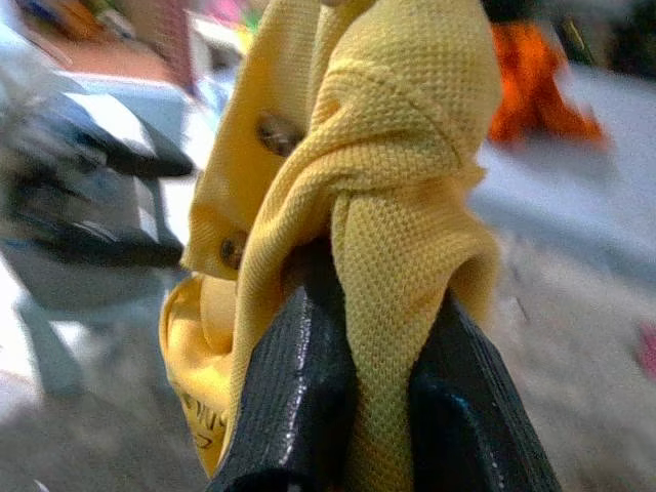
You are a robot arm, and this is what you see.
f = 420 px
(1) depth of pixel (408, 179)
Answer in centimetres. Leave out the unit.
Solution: 6.3
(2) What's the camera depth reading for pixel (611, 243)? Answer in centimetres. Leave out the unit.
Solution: 44.8
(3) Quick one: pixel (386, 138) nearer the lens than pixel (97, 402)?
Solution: yes
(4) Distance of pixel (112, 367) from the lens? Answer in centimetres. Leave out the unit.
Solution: 104.7
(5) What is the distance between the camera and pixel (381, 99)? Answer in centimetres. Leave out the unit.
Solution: 6.3
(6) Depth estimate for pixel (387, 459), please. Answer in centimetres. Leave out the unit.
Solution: 5.9
